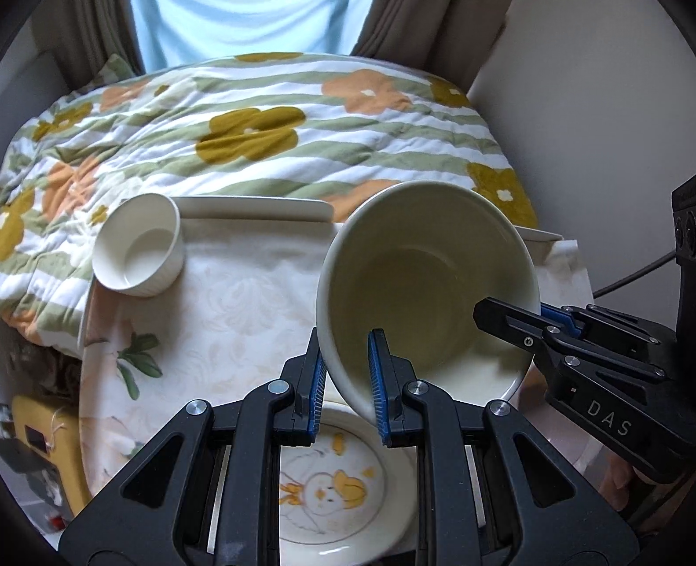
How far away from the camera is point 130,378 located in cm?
19.9

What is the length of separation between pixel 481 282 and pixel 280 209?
8.35 inches

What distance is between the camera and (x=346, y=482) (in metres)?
0.188

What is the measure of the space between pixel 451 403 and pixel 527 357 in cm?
7.6

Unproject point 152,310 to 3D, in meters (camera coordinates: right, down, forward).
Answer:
(-0.205, 0.032, 0.230)

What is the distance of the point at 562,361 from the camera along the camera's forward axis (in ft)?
0.237

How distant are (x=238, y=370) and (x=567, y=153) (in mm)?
983

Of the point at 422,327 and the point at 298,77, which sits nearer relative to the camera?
the point at 422,327

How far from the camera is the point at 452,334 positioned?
152 millimetres

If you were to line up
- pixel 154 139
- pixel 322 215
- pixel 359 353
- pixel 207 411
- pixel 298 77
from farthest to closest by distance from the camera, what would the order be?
pixel 298 77, pixel 154 139, pixel 322 215, pixel 359 353, pixel 207 411

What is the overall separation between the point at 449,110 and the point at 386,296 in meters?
0.955

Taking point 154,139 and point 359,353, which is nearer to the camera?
point 359,353

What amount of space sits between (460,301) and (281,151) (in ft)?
1.820

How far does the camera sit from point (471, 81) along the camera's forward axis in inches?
35.16

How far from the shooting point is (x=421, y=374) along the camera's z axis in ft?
0.485

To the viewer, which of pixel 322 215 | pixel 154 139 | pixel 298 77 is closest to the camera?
pixel 322 215

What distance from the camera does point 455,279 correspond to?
15.3cm

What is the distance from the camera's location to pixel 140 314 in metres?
0.225

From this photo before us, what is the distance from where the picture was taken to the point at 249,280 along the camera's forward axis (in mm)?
263

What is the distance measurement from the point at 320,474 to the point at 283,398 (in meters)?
0.171

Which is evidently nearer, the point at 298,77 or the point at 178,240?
the point at 178,240

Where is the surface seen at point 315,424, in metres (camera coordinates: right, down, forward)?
(-0.010, 0.041, 0.072)

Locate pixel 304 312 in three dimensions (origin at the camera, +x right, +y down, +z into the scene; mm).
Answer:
(-42, 29, 261)
